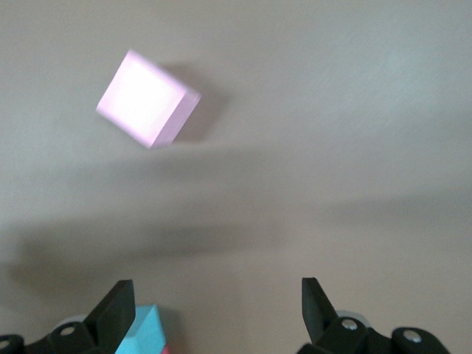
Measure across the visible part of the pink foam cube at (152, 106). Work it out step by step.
Actual span ≈ 7.7 cm
Edge pixels: (112, 81), (182, 125)
Span in the image = √((182 - 112)² + (125 - 81)²) = 83 px
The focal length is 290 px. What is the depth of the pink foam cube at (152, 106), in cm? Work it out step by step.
Depth = focal length × actual span / span in the image = 290 × 7.7 / 83 = 26.9 cm
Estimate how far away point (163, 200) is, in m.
0.335
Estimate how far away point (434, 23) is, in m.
0.271
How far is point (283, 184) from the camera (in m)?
0.315
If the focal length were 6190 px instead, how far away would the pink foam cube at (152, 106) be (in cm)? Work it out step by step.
Depth = focal length × actual span / span in the image = 6190 × 7.7 / 83 = 574.3 cm
